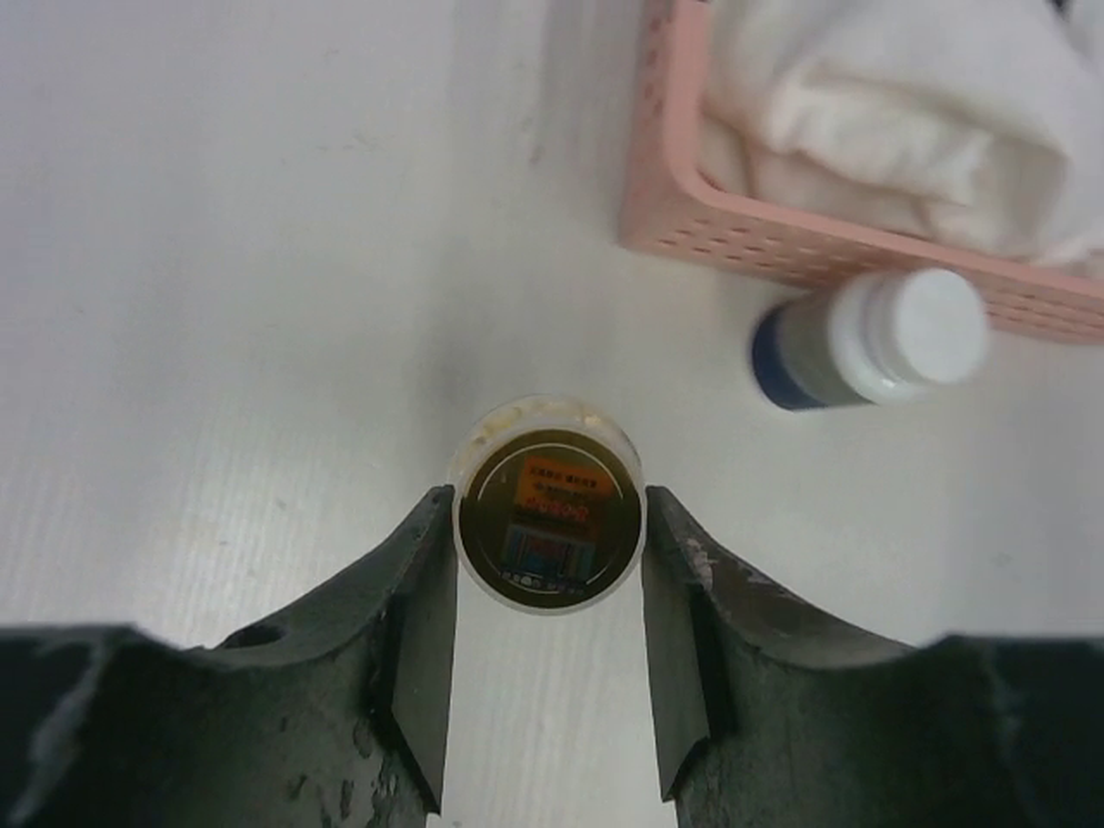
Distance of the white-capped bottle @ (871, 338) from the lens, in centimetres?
about 22.9 centimetres
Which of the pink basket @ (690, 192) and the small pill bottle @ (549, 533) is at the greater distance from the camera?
the pink basket
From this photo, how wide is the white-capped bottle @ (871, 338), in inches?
about 1.9 inches
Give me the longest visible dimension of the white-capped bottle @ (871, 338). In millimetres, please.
about 89 millimetres
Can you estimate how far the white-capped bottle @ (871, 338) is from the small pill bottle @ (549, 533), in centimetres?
about 15.5 centimetres
